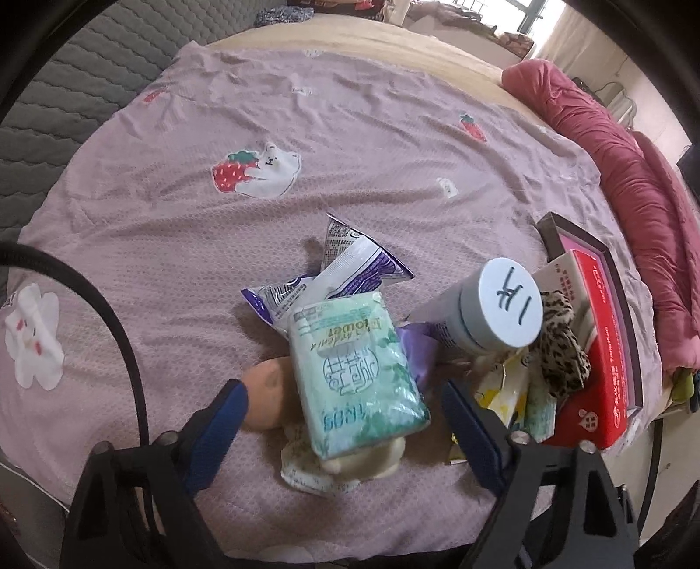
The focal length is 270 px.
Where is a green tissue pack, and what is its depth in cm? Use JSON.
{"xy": [358, 392], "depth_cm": 10.8}
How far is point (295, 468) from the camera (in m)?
0.135
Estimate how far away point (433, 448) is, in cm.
17.2
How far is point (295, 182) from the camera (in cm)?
23.4
